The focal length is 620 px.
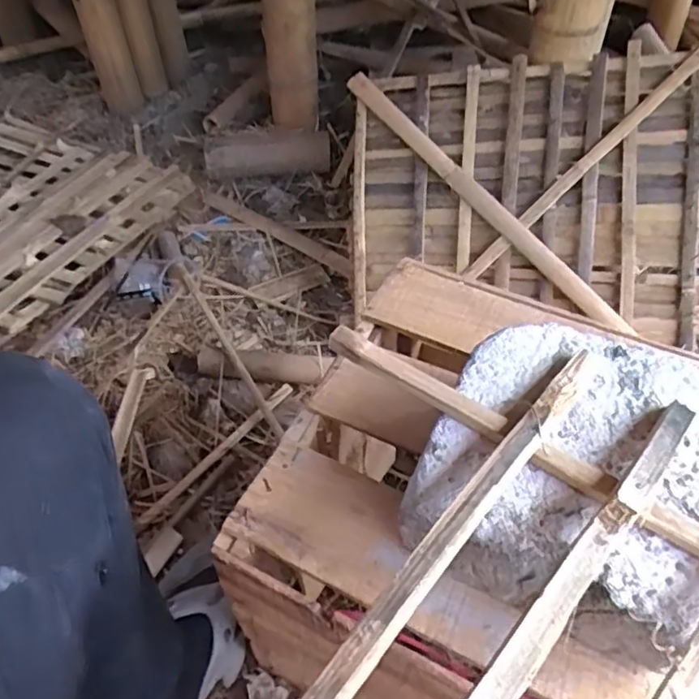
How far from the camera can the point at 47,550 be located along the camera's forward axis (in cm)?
34.2

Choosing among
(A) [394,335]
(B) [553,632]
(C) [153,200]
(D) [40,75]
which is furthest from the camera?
(D) [40,75]

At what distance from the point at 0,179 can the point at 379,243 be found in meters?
0.844

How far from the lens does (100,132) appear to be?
4.779 ft

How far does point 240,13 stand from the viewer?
167.8 centimetres

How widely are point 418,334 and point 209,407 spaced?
0.459 metres

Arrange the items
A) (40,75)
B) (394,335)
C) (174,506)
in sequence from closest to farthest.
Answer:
(394,335), (174,506), (40,75)

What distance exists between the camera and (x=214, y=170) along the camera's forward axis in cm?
128.0

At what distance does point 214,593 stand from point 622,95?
2.857 feet

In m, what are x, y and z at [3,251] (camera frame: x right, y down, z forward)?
(-0.604, -0.172, 1.076)

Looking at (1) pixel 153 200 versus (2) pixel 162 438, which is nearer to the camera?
(2) pixel 162 438

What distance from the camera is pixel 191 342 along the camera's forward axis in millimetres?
1027

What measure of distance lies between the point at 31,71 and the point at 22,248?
0.734 m

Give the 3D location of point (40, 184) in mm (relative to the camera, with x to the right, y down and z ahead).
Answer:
(-629, -335, 1249)

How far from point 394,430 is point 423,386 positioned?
0.391 feet

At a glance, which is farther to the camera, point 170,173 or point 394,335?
point 170,173

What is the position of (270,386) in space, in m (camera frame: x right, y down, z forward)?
(-0.126, 0.058, 0.989)

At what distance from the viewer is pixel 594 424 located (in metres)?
0.418

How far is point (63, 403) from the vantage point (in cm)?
36.8

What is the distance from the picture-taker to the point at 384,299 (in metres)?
0.629

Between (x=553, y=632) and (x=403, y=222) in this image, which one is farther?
(x=403, y=222)

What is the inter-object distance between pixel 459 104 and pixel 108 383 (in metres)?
0.697

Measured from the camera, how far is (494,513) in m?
0.381
